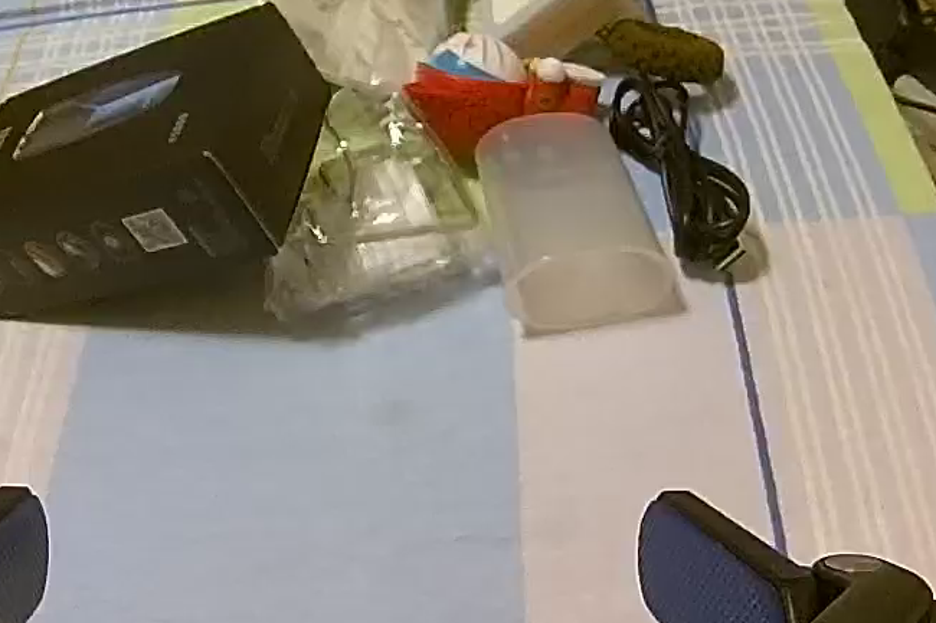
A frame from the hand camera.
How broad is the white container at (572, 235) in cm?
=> 5.2 centimeters
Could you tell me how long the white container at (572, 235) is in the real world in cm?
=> 7.6 centimeters
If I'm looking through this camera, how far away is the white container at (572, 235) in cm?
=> 35.2 centimeters
